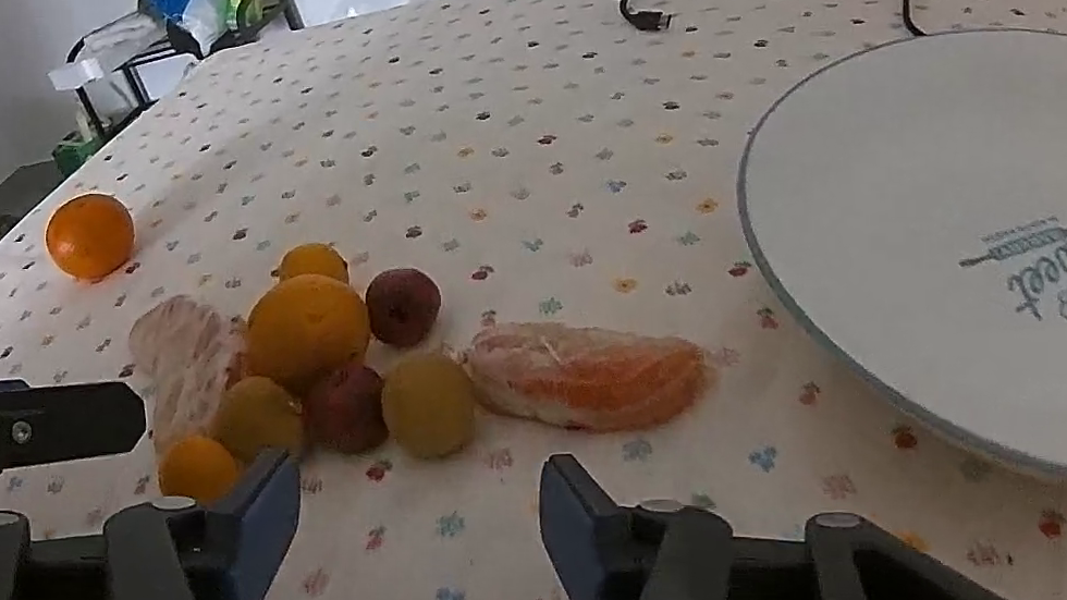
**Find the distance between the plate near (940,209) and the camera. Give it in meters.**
It's about 0.22 meters away.

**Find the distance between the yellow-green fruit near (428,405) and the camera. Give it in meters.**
It's about 0.21 meters away.

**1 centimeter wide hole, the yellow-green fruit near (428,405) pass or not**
no

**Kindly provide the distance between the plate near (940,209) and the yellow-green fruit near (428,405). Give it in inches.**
About 7 inches.

